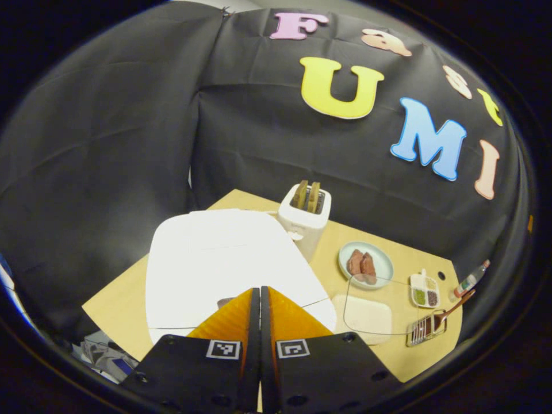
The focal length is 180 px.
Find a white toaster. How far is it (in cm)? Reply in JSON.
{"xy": [303, 223], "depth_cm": 47.0}
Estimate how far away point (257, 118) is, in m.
0.74
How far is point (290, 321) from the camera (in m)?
0.09
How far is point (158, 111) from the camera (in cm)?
63.4
